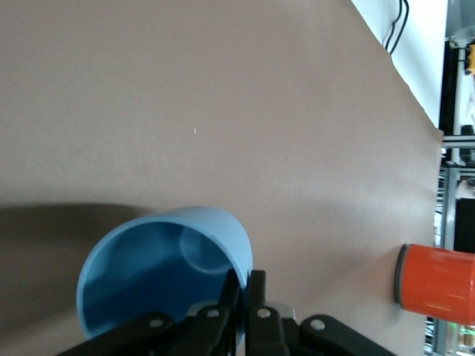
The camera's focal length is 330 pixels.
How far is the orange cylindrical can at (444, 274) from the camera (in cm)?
81.5
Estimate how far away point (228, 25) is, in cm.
31.6
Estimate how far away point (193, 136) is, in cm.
28.8
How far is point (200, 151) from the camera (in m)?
0.29
